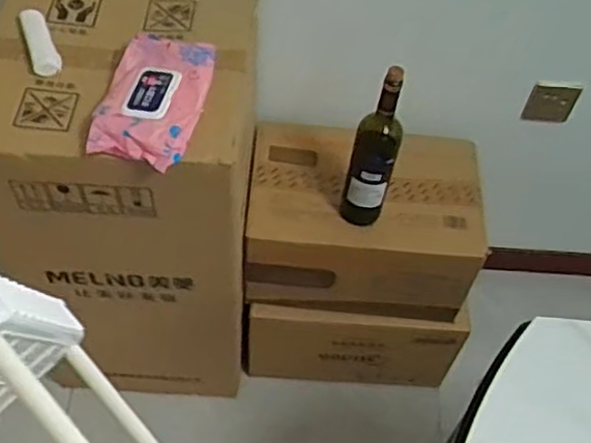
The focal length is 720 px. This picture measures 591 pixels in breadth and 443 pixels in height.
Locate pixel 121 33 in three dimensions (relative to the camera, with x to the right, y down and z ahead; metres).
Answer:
(-0.267, -0.288, 1.090)

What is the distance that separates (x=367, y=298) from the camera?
1373 mm

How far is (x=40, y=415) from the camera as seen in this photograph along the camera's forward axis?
0.37 metres

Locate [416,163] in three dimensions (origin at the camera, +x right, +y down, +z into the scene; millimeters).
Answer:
(229, -111, 1361)

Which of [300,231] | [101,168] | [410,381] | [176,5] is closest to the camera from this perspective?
[101,168]

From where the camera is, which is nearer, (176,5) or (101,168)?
(101,168)

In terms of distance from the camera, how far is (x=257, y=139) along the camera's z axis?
1.35 metres

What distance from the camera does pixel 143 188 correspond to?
101.3 centimetres

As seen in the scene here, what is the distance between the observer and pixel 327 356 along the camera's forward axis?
1544mm

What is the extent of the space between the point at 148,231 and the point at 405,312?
55.0 cm

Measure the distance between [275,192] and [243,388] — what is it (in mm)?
609

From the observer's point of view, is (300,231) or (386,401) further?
(386,401)

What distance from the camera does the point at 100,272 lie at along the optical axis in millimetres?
1212

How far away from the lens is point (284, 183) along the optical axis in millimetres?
1302

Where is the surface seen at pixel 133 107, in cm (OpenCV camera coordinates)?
(-21.5, -15.1, 94.0)

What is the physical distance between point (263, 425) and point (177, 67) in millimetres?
965

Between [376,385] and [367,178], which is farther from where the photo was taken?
[376,385]

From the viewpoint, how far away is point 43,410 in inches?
14.47

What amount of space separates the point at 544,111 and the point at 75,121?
914 millimetres

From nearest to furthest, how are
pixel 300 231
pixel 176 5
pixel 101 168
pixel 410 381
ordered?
pixel 101 168, pixel 176 5, pixel 300 231, pixel 410 381

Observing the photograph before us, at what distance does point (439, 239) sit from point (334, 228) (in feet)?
0.60

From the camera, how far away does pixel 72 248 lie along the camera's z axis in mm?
1179

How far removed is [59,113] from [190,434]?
974 mm
